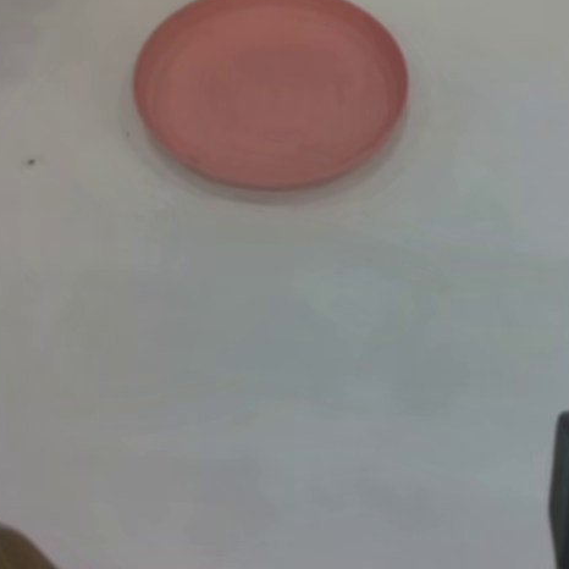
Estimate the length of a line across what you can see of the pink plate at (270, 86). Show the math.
Physical span: about 20.3 cm
Edges: (134, 87), (407, 87)
Apparent span = 407 - 134 = 273 px
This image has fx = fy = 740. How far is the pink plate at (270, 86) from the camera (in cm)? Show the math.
Depth = focal length * physical span / apparent span = 740 * 20.3 / 273 = 55.0 cm
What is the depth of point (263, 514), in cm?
41.5
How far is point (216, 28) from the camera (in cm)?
59.5
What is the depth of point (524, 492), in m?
0.430
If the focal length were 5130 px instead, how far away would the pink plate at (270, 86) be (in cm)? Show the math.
Depth = focal length * physical span / apparent span = 5130 * 20.3 / 273 = 381.5 cm
